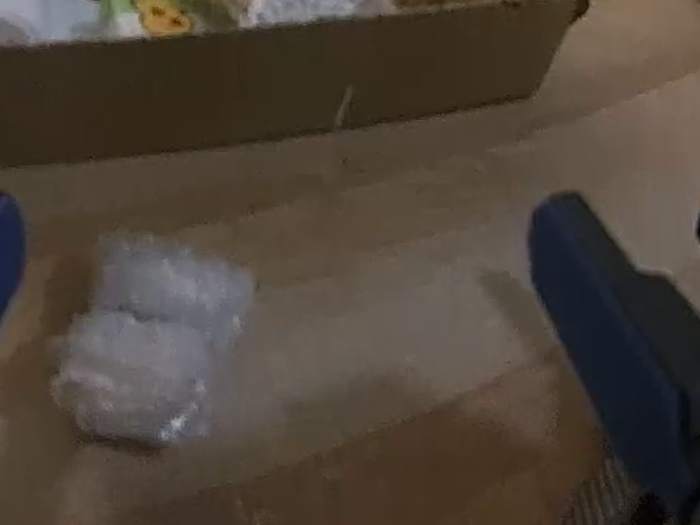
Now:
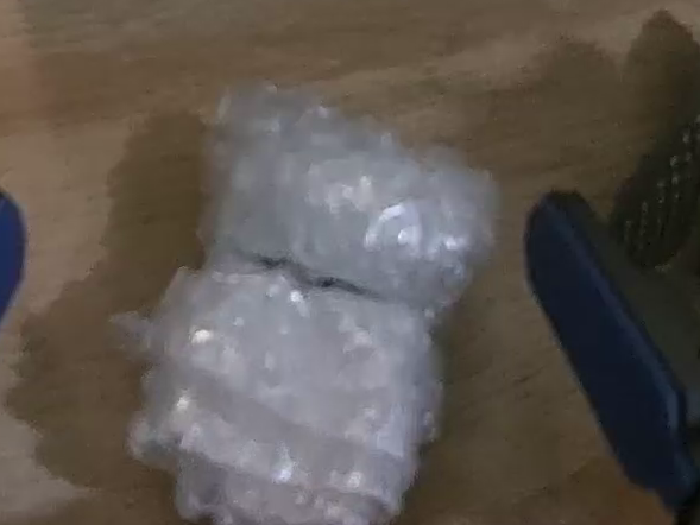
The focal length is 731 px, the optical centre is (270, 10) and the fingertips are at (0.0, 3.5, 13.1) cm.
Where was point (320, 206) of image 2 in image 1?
[146, 281]
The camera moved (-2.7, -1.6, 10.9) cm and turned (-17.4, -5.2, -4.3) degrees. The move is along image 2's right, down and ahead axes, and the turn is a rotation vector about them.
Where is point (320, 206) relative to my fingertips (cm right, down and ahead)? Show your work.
Match in image 1: (146, 281)
Lens distortion: too large to triangulate
Depth ≈ 10.4 cm
Right of the camera = (x − centre x) × depth ÷ focal length = (320 − 270) × 10.4 ÷ 731 = 0.7 cm
Down from the camera = (y − centre y) × depth ÷ focal length = (206 − 10) × 10.4 ÷ 731 = 2.8 cm
Offset = (right, down, depth) − fingertips = (0.7, 2.8, 10.4) − (0.0, 3.5, 13.1) = (0.7, -0.7, -2.7) cm
Between the fingers? maybe
